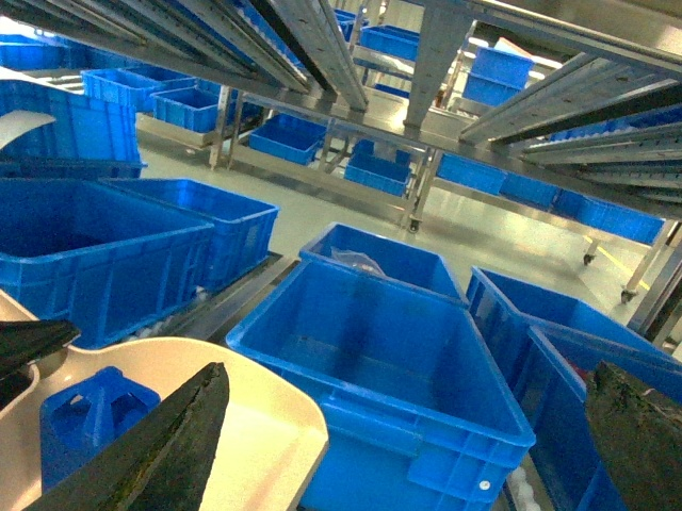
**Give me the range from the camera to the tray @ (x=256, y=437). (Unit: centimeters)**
31.0 centimeters.

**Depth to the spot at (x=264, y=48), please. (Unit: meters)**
0.738 meters.

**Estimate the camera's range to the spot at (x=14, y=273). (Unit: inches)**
17.8 inches.

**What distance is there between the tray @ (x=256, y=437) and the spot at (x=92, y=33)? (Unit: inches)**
48.4 inches.

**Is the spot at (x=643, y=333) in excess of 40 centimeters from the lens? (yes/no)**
Yes.

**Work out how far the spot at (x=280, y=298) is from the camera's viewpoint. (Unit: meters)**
0.598 meters.

